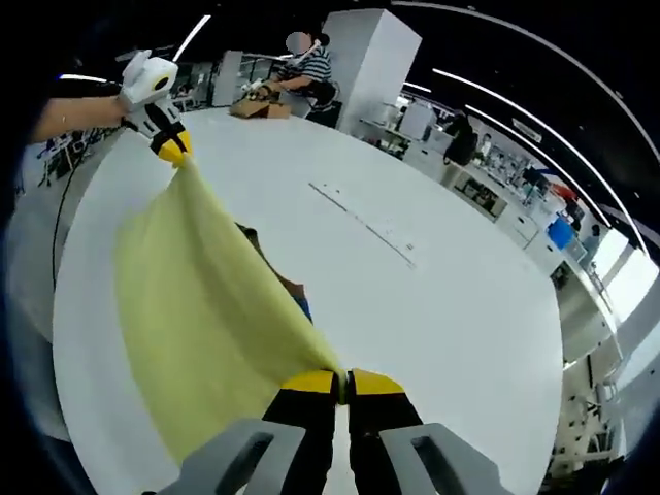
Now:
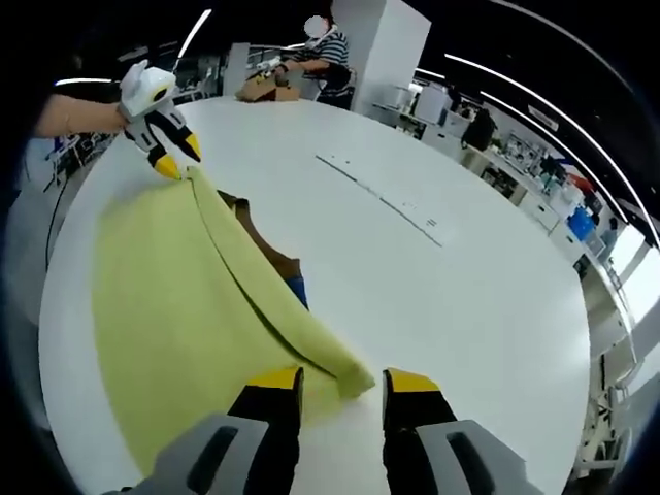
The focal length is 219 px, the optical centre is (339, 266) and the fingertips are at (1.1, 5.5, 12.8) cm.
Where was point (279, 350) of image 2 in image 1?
[292, 360]
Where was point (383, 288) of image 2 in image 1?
[369, 305]
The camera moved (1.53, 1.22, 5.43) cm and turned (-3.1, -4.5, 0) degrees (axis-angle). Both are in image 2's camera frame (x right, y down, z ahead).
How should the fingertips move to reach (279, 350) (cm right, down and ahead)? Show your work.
Match in image 1: (292, 360)
Lens distortion: small
Without the rotation = (292, 360) rotated by (3.1, 4.5, 0) degrees = (311, 345)
Parallax in x = 311 − 279 = 32 px
Pixels from centre = 311 − 339 = -28 px
Depth = (focal length × move right − pixels from centre × move ahead) ÷ parallax = (219 × 1.53 − (-28) × 5.43) ÷ 32 = (335.07 − (-152.04)) ÷ 32 = 487.11 ÷ 32 = 15.2 cm
Right of the camera ≈ -4.4 cm
Down from the camera ≈ 6.2 cm
From the fingertips = (right, down, depth) − fingertips = (-4.4, 6.2, 15.2) − (1.1, 5.5, 12.8) = (-5.5, 0.7, 2.4) cm
Would the fingertips close on that exact spot? no
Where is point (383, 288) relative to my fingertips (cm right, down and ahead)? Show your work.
Match in image 1: (369, 305)
Lens distortion: small
Without the rotation = (369, 305) rotated by (3.1, 4.5, 0) degrees = (386, 293)
Parallax in y = 293 − 288 = 5 px, too small to triangulate
Depth ≈ 20.9 cm
Right of the camera = (x − centre x) × depth ÷ focal length = (383 − 339) × 20.9 ÷ 219 = 4.2 cm
Down from the camera = (y − centre y) × depth ÷ focal length = (288 − 266) × 20.9 ÷ 219 = 2.1 cm
From the fingertips = (right, down, depth) − fingertips = (4.2, 2.1, 20.9) − (1.1, 5.5, 12.8) = (3.1, -3.4, 8.1) cm
Would the fingertips close on that exact spot? no
